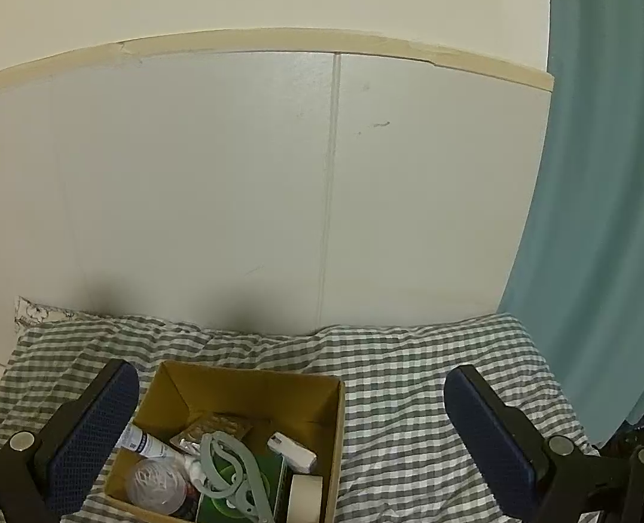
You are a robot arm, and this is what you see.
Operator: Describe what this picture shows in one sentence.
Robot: Two dark gripper fingers reach over a checked bed cover where an open cardboard box holds assorted small items, with a pale wall behind and a blue-green curtain to the right.
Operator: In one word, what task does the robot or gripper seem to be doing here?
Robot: Tidying
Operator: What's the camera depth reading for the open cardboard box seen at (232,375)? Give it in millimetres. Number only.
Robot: 429
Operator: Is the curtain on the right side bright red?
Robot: No, it is blue-green.
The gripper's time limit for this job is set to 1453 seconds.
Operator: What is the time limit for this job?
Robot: The time limit is 1453 seconds.
